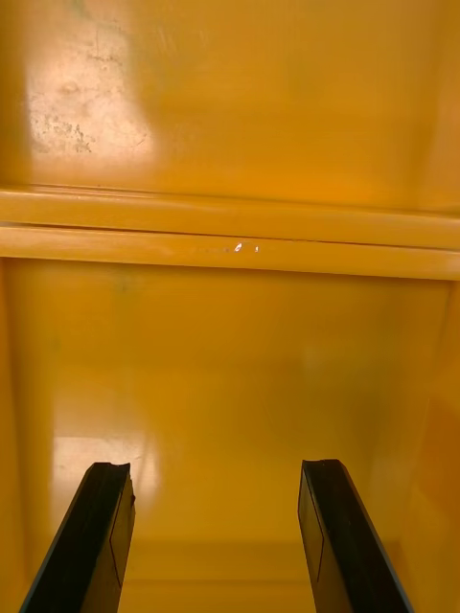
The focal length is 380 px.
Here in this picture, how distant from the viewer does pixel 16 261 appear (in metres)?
0.24

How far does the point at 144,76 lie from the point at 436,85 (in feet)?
0.58

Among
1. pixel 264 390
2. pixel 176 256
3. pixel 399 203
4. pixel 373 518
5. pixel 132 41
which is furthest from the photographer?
pixel 373 518

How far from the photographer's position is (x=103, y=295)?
24.9cm

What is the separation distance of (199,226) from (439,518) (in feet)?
0.87

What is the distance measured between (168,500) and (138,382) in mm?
100

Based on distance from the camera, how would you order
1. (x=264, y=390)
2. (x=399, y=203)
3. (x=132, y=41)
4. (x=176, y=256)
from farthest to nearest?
(x=264, y=390) > (x=399, y=203) > (x=132, y=41) > (x=176, y=256)

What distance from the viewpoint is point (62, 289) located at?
24.7 centimetres

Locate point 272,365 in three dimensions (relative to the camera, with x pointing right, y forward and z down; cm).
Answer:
(3.6, 26.5, 4.8)

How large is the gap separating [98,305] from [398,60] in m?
0.24

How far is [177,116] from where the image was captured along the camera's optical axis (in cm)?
22.6

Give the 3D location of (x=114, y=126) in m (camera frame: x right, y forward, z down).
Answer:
(-0.064, 0.226, -0.103)

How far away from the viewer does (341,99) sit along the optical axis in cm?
22.8

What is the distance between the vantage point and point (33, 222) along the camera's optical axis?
0.18 meters

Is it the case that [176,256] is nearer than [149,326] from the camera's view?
Yes

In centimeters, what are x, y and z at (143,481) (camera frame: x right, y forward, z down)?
(-5.9, 28.3, 13.9)

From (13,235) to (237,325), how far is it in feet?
0.47

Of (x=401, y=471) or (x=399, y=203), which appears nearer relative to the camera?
(x=399, y=203)

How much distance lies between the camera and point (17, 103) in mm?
221

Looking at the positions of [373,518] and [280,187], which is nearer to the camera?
[280,187]

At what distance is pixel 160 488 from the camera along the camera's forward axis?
284mm

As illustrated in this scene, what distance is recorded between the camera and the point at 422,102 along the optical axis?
23.0cm

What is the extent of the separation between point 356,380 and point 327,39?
221mm
